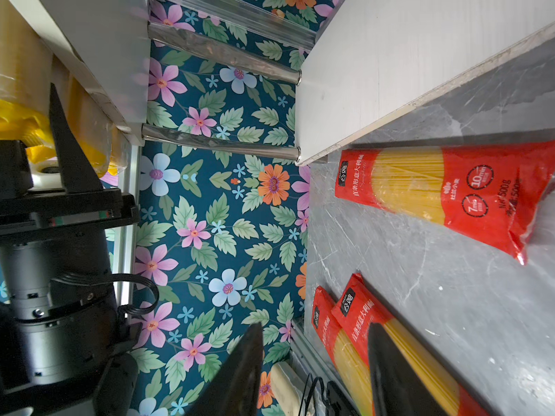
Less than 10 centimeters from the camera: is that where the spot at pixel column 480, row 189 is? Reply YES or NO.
NO.

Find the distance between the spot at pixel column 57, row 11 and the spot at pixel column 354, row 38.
29.9 centimeters or so.

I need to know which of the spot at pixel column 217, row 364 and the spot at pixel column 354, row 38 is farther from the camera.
The spot at pixel column 217, row 364 sits farther back.

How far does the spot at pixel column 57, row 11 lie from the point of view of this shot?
Maybe 16.4 centimeters.

